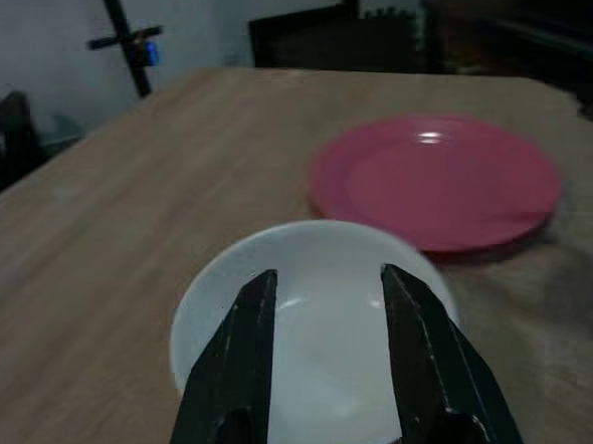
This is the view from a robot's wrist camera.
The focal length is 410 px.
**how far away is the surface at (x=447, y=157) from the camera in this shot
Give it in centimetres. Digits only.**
37.8

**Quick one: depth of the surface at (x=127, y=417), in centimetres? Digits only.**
22.5

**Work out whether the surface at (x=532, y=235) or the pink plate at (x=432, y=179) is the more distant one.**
pink plate at (x=432, y=179)

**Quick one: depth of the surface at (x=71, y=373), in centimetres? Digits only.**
25.8

